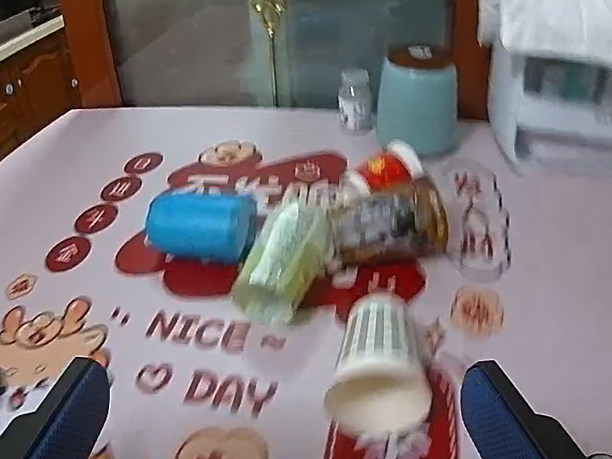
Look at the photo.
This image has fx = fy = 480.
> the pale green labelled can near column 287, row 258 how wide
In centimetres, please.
6.1
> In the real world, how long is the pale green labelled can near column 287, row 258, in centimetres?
11.6
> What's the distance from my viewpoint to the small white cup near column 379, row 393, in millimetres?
325
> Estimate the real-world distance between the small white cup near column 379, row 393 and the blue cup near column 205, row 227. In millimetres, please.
229
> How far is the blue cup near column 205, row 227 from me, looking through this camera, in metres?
0.457
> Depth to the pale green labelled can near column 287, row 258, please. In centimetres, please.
40.3
